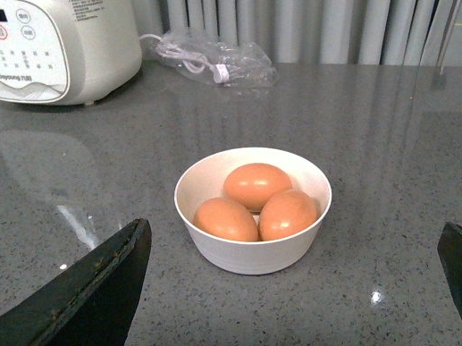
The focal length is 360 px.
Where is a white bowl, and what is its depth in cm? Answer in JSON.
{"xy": [199, 184], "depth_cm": 29.7}
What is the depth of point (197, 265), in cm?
27.0
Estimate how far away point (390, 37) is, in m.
0.70
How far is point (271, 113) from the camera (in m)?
0.51
